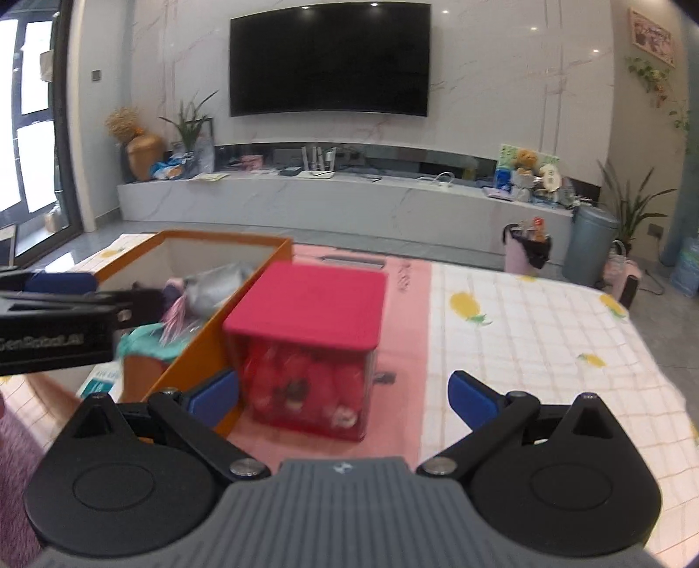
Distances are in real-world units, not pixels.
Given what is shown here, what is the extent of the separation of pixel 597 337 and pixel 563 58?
181.5 centimetres

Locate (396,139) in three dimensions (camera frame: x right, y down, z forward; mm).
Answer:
(298, -882, 1700)

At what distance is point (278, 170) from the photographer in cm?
187.4

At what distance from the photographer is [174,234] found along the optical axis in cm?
41.8

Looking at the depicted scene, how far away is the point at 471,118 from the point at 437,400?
5.685 ft

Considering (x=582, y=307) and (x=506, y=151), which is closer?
(x=582, y=307)

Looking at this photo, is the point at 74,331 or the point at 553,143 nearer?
the point at 74,331

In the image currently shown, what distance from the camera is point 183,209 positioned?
6.412 ft

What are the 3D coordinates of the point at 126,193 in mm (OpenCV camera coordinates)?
(-1650, -770, 2005)

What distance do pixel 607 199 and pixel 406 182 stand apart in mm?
1306

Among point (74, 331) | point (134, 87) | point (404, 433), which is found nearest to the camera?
point (74, 331)

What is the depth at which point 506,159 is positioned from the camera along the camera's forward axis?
61.70 inches

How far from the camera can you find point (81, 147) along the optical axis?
166.3cm

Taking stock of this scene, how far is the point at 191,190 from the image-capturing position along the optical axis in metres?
1.870

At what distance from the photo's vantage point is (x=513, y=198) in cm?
154.1

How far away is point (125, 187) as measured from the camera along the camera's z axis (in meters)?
1.981

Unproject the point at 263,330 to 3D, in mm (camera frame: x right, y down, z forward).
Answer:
(-58, 25, 232)

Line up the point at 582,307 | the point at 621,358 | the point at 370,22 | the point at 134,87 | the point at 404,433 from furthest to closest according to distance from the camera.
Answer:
the point at 134,87 > the point at 370,22 > the point at 582,307 > the point at 621,358 > the point at 404,433

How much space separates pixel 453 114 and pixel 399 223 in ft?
2.322

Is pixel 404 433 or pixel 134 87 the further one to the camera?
pixel 134 87

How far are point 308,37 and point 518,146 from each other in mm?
1326

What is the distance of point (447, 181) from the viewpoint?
1723 mm

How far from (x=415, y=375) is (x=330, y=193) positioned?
4.911 feet
